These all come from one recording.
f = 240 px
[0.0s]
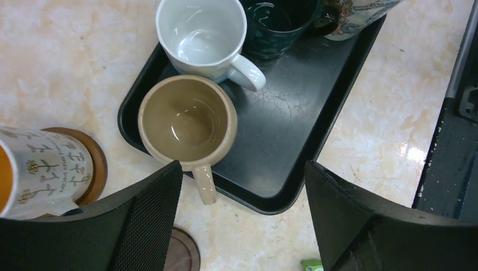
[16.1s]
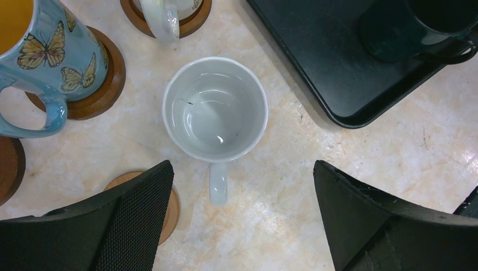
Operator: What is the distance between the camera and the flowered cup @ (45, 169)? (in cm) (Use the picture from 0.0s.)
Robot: 20.5 cm
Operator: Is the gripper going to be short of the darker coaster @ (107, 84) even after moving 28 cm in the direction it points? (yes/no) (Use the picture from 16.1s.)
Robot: no
